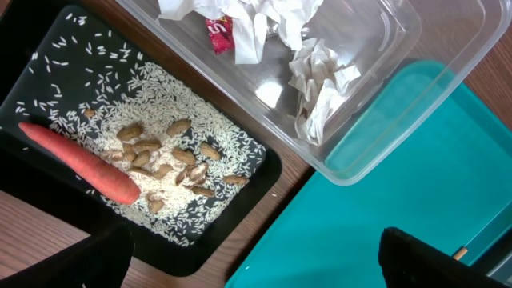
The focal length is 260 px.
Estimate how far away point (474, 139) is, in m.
0.339
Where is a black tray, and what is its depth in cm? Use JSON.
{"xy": [36, 179], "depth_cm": 27.0}
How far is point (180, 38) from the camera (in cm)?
23.4
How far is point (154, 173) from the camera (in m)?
0.284
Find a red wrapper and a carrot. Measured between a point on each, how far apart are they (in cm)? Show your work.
Red wrapper: pixel (219, 26), depth: about 22.5 cm
Carrot: pixel (106, 177), depth: about 26.8 cm
Offset across the image: about 18.4 cm
Depth offset = 26.8 - 22.5 = 4.3 cm
Straight-line distance = sqrt(offset across the image^2 + depth offset^2) = sqrt(18.4^2 + 4.3^2) = 18.9 cm
